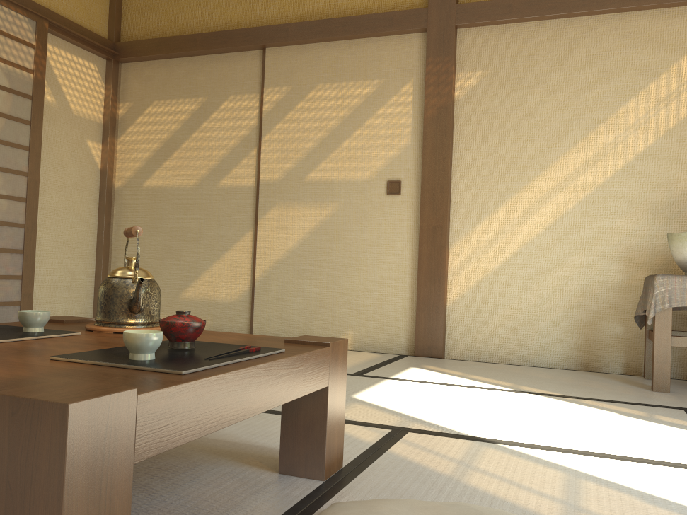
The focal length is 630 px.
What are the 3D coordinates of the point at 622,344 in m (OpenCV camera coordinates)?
(1.70, 0.53, 3.81)

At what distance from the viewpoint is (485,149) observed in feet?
13.6

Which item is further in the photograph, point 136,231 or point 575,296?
point 575,296

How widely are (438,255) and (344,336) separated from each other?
89 cm

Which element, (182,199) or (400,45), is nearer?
(400,45)

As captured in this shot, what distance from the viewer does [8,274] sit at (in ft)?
14.0

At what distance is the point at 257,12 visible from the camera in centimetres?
481

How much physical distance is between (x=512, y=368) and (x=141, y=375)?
3064 mm

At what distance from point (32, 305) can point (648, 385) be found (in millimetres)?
4113

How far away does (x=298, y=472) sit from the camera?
1.61 metres

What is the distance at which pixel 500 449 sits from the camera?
1.95 m

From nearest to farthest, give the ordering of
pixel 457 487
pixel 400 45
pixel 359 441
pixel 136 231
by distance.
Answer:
pixel 457 487
pixel 136 231
pixel 359 441
pixel 400 45

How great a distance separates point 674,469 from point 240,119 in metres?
3.90

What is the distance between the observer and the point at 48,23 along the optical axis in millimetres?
4566

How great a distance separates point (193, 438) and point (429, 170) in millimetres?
3392

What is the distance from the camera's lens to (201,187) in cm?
496

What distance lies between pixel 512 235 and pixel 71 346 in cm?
319

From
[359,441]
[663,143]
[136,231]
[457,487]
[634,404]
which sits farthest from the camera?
[663,143]

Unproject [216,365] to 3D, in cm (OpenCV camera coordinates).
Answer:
(-24, 20, 118)

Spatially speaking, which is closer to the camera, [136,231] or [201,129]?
[136,231]

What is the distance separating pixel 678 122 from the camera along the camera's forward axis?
375cm

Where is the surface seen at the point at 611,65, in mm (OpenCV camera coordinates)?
(1668, -1195, 3899)

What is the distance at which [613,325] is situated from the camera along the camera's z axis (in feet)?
12.6
